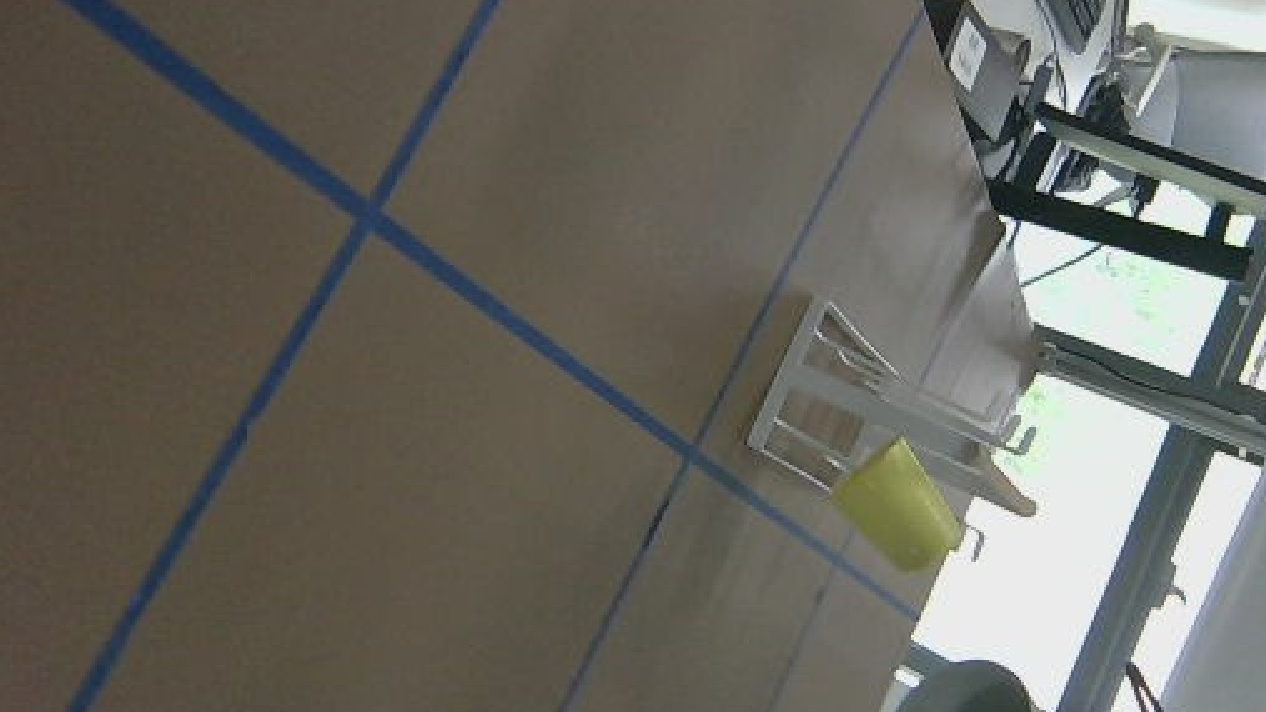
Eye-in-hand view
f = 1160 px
Let me know the depth of the yellow cup.
A: 86.9 cm
B: 56.0 cm

A

How far should the jaws open to grab the yellow cup?
A: 4.8 cm
B: 8.6 cm

B

